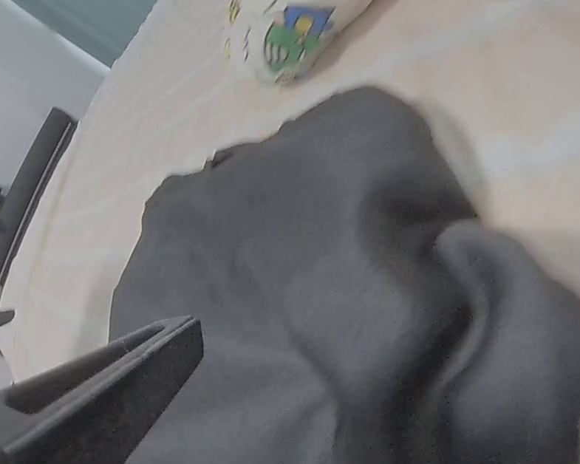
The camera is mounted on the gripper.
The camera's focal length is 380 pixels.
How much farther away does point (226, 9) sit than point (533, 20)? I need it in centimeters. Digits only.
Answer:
36.8
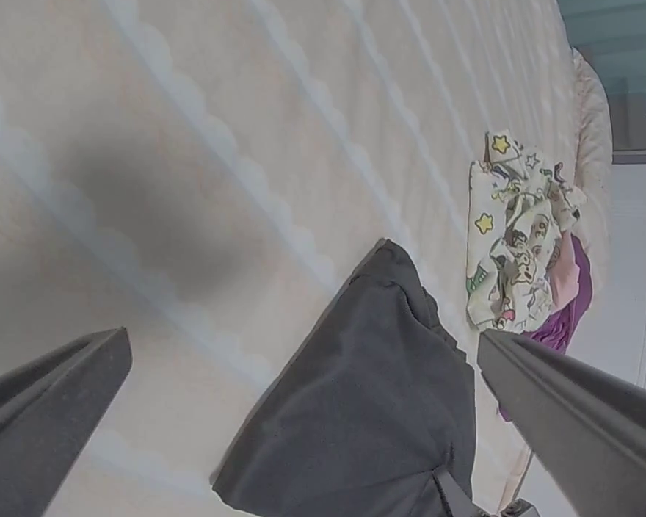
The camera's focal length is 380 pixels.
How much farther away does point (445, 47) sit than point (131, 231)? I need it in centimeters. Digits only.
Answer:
18.1
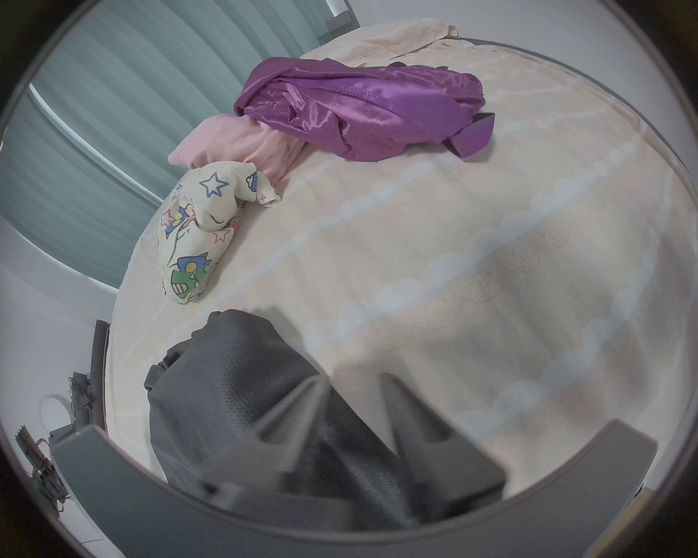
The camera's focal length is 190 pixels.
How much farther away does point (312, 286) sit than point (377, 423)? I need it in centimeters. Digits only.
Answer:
4.7
